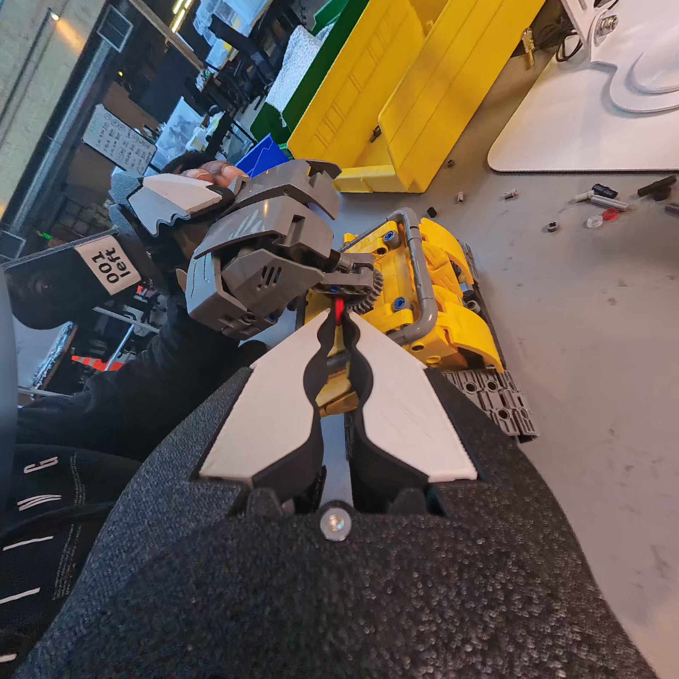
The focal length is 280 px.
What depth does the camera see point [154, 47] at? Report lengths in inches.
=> 182.6 in
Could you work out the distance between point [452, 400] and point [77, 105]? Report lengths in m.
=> 7.169 m
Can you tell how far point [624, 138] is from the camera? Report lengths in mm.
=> 203 mm
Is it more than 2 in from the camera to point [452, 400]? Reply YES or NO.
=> YES
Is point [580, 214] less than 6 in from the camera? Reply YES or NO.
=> NO
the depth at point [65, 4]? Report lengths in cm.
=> 418.9 cm
